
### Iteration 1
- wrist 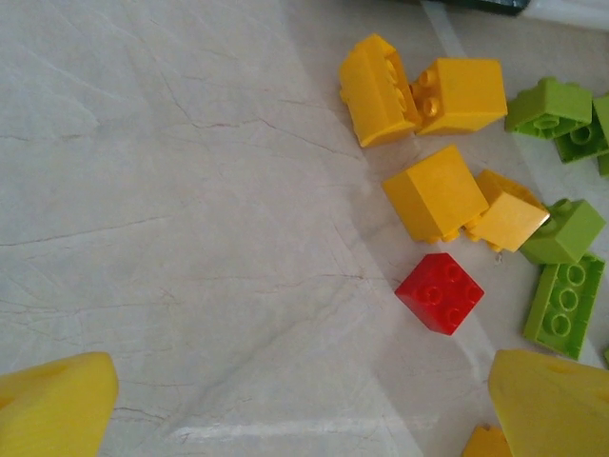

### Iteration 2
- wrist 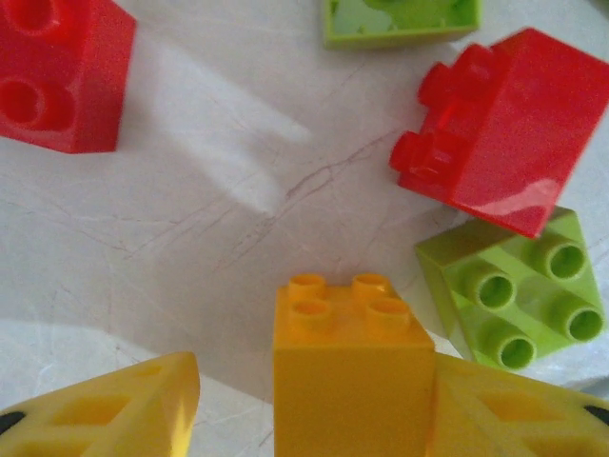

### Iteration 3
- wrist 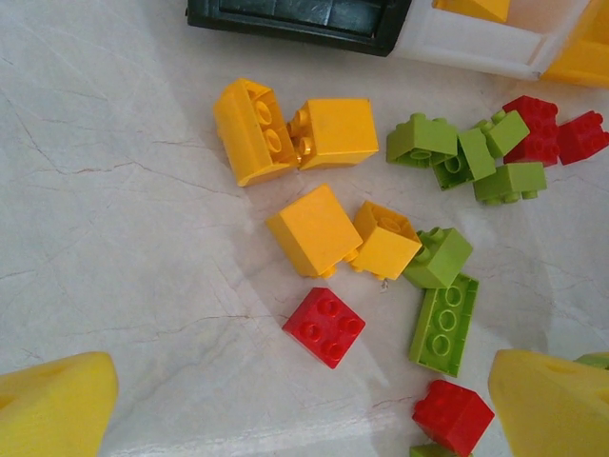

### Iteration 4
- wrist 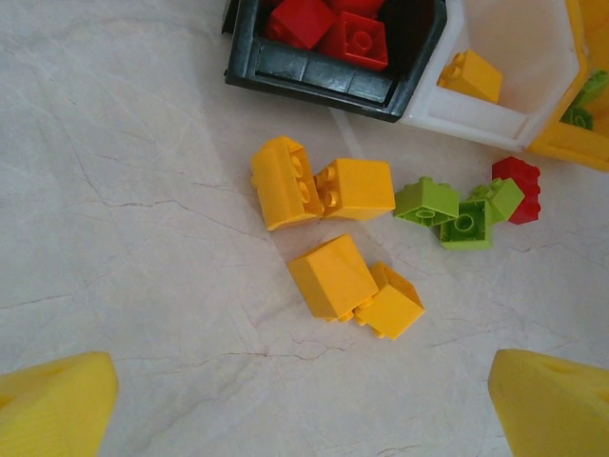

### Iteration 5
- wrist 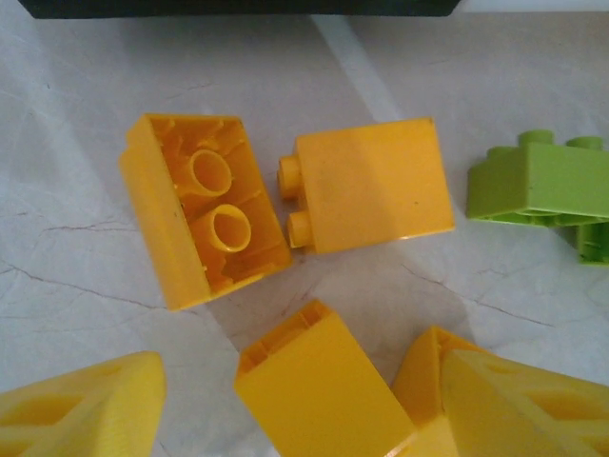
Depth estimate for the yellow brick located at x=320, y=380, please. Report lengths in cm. 9.3 cm
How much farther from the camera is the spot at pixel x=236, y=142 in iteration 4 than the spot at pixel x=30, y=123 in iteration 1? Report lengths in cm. 5.5 cm
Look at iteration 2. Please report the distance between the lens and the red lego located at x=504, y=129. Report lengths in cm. 6.3 cm
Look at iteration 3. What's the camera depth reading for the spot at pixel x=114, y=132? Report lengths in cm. 19.7 cm
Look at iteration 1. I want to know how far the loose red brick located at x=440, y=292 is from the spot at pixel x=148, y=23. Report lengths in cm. 20.9 cm
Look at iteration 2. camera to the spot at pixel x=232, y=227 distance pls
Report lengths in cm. 9.7 cm
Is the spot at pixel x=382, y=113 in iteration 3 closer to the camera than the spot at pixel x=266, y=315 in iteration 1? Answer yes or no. no
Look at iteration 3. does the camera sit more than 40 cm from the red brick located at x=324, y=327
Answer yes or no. no
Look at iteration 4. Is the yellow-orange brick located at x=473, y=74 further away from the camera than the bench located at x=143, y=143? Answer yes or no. yes
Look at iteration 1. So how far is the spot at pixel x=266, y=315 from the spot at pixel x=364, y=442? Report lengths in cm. 8.6 cm
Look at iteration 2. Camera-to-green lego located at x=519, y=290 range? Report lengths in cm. 8.4 cm
